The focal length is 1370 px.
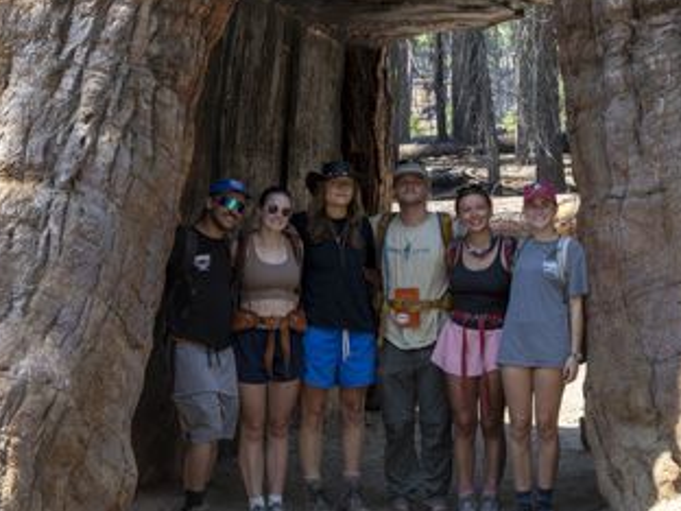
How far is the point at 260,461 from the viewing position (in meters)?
6.72

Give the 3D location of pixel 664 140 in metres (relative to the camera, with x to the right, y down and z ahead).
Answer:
(1.52, -0.54, 6.38)

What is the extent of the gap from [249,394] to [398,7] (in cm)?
351

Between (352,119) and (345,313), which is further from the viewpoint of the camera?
(352,119)

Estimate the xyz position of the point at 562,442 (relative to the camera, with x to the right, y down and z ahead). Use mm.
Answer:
(1436, 1209, 8874)

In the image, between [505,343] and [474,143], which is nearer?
[505,343]

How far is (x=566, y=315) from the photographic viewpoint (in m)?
6.39

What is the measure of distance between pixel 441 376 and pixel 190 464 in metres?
1.31

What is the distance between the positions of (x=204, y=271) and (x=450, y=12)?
3561 mm

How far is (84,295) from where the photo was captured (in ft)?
18.8

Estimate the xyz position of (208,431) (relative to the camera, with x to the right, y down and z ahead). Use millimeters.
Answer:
(-620, 825, 6433)

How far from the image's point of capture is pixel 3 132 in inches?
235

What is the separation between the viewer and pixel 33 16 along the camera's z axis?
6184mm

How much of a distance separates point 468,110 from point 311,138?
18.3 meters

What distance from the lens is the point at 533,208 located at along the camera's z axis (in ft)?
21.1

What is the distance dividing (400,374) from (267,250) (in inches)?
36.1

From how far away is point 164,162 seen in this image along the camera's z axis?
6216 mm

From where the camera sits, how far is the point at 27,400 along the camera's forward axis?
532cm

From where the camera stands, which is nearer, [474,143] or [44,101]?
[44,101]

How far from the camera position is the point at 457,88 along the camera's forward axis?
1125 inches

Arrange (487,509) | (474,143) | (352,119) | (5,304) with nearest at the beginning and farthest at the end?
1. (5,304)
2. (487,509)
3. (352,119)
4. (474,143)

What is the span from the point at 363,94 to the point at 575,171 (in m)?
3.67

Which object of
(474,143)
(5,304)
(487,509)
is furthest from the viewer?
(474,143)
